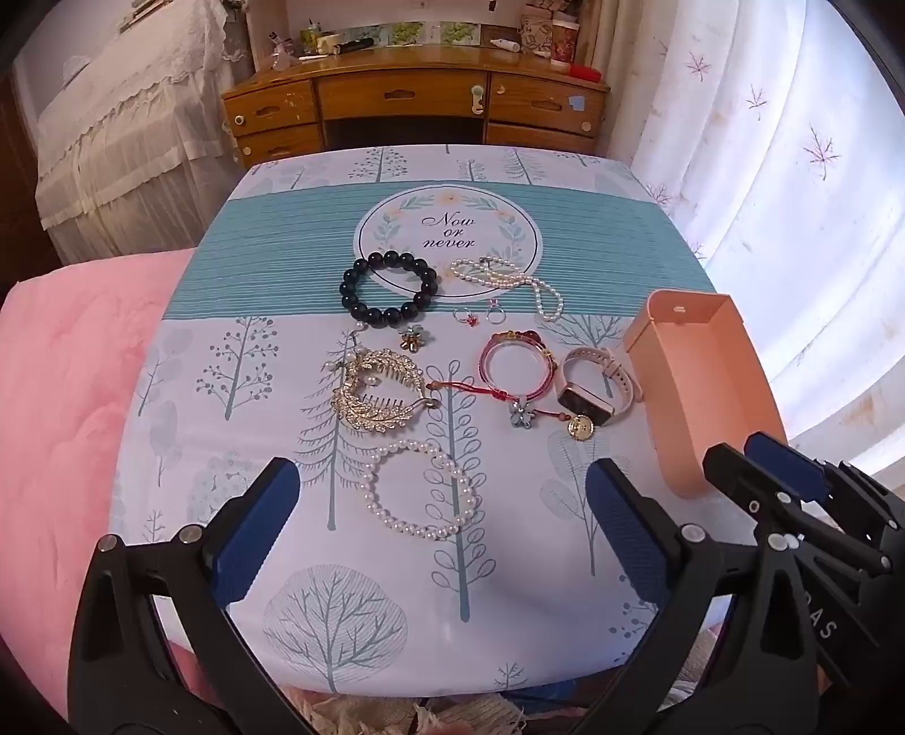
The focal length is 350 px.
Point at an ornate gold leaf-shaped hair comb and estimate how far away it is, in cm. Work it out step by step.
Pixel: (362, 411)
Endpoints: (337, 412), (417, 367)
Span in the image = sqrt((417 - 337)^2 + (412 - 367)^2) = 92 px
Physical span: about 7.1 cm
Depth = focal length * physical span / span in the image = 350 * 7.1 / 92 = 27.0 cm
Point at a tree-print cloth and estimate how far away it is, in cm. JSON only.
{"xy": [353, 606], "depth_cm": 17.9}
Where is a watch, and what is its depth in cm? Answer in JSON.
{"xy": [573, 396], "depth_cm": 24.3}
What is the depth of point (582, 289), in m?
0.326
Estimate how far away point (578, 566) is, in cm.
19.3
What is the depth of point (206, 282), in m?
0.332
